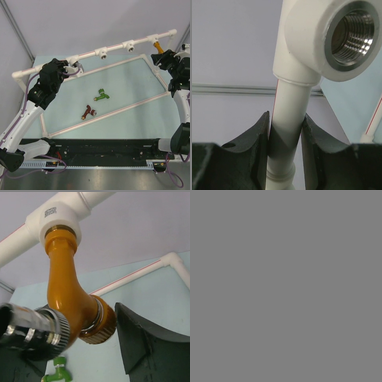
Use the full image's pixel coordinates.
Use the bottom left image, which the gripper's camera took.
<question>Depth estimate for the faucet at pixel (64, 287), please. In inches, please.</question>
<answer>3.7 in</answer>
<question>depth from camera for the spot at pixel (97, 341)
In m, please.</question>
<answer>0.114 m</answer>
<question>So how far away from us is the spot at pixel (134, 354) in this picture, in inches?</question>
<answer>3.7 in</answer>
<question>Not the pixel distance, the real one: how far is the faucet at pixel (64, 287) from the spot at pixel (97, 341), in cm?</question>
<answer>5.0 cm</answer>
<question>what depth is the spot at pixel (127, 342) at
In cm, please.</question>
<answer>11.0 cm</answer>
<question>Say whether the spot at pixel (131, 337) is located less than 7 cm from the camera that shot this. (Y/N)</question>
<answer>N</answer>
